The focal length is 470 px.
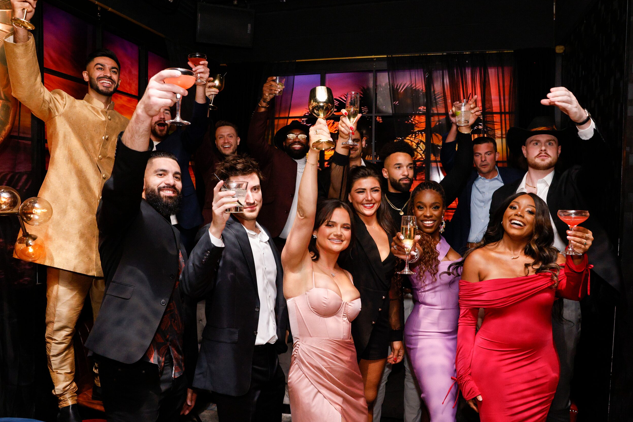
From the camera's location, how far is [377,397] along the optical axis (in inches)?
110

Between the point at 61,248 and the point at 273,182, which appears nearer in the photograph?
the point at 61,248

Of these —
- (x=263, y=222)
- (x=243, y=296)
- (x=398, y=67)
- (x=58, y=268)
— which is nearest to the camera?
(x=243, y=296)

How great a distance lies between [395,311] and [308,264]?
2.51 ft

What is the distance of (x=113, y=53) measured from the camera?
366cm

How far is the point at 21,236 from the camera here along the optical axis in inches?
101

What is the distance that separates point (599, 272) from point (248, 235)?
199 centimetres

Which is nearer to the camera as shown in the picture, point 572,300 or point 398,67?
point 572,300

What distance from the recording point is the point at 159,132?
359 cm

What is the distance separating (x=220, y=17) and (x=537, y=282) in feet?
14.8

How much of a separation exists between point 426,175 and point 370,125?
2.95 ft

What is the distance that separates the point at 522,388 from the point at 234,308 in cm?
151

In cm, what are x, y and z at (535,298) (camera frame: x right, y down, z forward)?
(113, 45, 236)

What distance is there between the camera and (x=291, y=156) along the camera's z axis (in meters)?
4.29

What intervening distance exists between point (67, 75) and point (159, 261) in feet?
7.85

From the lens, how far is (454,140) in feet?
12.6

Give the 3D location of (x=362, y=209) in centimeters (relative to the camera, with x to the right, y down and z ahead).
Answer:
(28, -1, 284)

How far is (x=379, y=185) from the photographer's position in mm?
2861

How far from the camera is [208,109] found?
346cm

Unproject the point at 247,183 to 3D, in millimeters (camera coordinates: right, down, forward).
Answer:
(-314, -126, 2149)

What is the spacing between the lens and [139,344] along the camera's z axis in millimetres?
2091

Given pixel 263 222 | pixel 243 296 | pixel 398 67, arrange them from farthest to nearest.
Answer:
1. pixel 398 67
2. pixel 263 222
3. pixel 243 296

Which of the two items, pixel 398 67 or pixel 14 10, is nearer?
pixel 14 10
